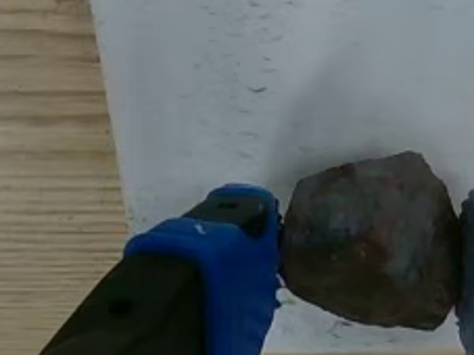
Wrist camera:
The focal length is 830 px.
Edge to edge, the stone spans 2.9 cm.
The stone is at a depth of 12.7 cm.
